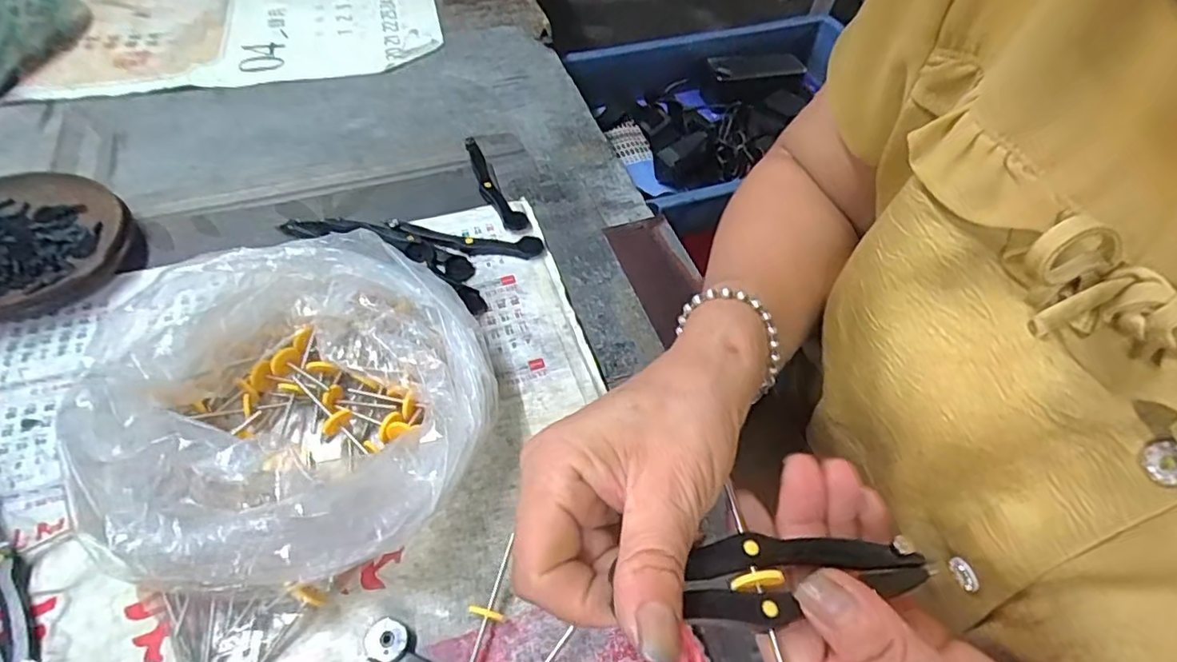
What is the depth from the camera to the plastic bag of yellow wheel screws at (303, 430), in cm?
29.7
